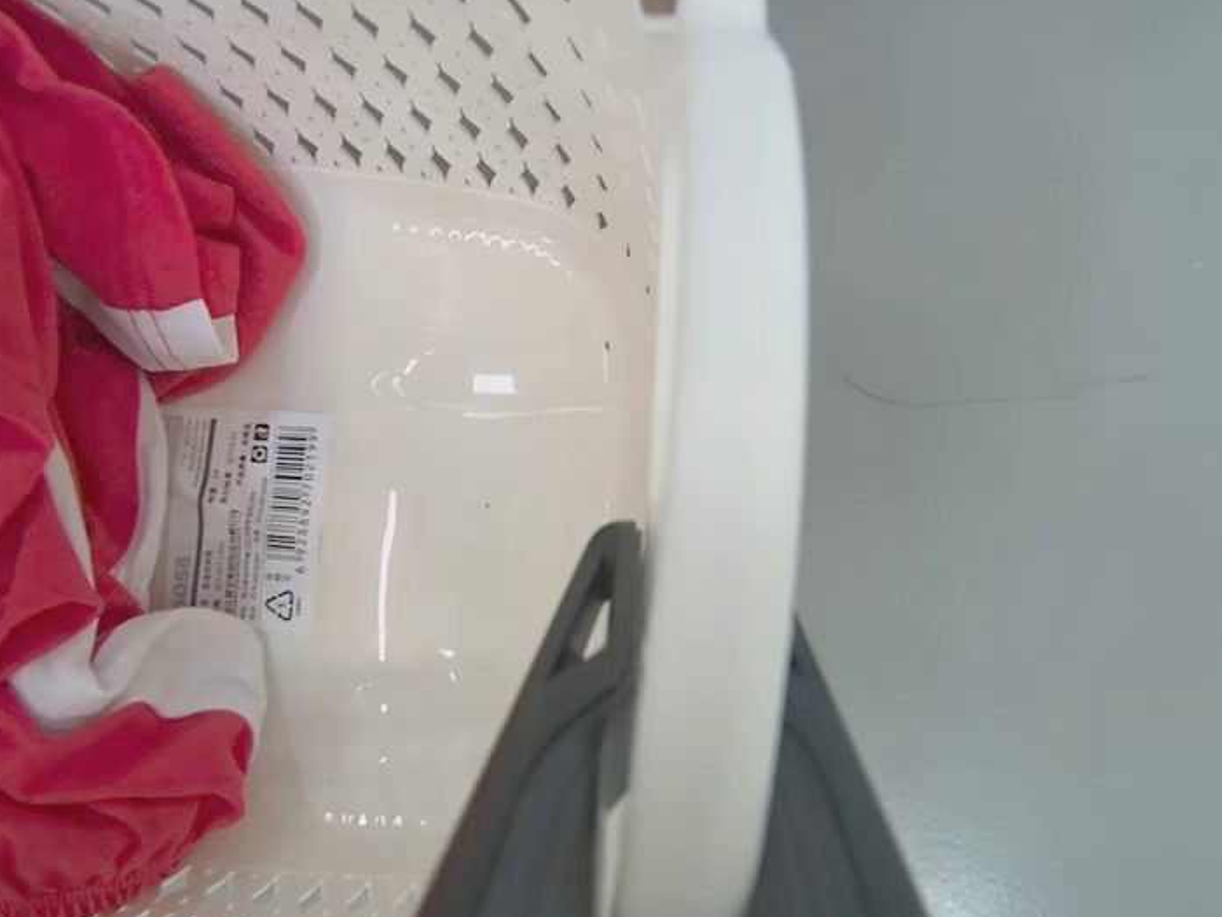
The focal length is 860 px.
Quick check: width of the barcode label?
I'd put it at 3.9 centimeters.
